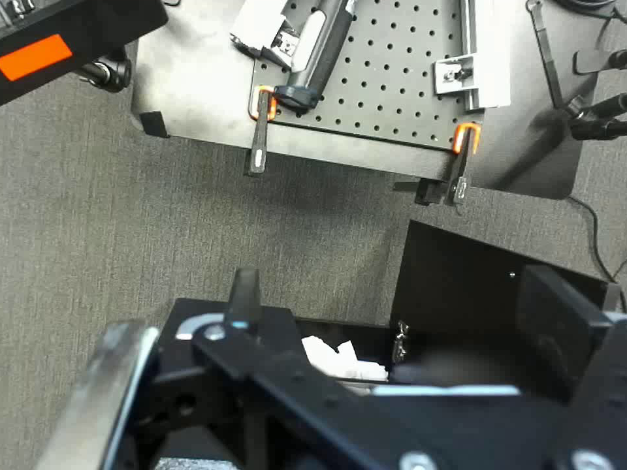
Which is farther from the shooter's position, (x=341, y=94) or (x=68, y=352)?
(x=68, y=352)

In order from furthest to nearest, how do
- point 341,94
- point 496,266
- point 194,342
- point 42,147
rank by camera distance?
point 42,147
point 496,266
point 341,94
point 194,342

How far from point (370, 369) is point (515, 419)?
1249 millimetres

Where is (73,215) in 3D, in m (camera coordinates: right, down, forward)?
(-0.672, -0.056, 1.335)

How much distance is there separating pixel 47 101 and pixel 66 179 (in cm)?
21.1

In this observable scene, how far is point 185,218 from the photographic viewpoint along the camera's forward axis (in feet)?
4.547

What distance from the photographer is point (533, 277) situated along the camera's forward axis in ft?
0.508

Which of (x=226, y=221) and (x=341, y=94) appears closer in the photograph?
(x=341, y=94)

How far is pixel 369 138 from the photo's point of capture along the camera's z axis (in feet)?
1.988

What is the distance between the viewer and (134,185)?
134.8cm

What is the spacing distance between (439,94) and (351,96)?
0.113 meters

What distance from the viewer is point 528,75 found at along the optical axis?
2.078 feet

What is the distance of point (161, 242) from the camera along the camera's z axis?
138.6cm

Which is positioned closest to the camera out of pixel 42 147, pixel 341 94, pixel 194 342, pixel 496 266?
pixel 194 342

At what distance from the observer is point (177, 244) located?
139.4 cm

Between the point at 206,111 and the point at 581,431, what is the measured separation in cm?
55.5

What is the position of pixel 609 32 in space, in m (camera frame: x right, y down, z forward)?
(0.431, -0.295, 0.705)

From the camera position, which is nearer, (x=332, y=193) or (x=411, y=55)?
(x=411, y=55)

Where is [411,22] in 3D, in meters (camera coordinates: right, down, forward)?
(0.119, -0.258, 0.585)

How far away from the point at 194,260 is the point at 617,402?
4.540 ft

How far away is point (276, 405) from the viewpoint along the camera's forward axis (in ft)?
0.290

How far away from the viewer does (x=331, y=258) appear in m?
1.466

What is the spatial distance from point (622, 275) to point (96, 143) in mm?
1687
